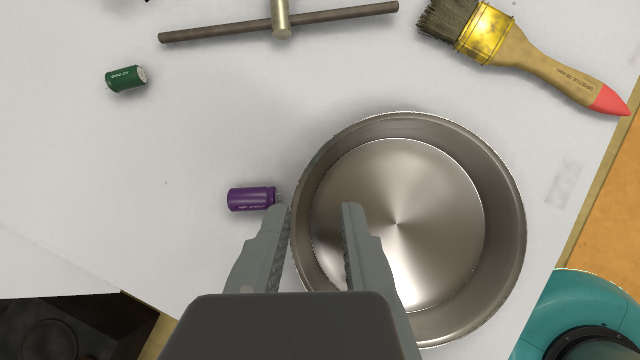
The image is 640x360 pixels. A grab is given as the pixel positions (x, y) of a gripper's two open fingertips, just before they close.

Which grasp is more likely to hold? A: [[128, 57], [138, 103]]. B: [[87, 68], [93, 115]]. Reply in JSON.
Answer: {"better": "A", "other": "misses"}

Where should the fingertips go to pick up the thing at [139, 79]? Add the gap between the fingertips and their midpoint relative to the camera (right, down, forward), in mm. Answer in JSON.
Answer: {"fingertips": [[123, 60], [136, 104]], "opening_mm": 38, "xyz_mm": [-150, -78, 246]}

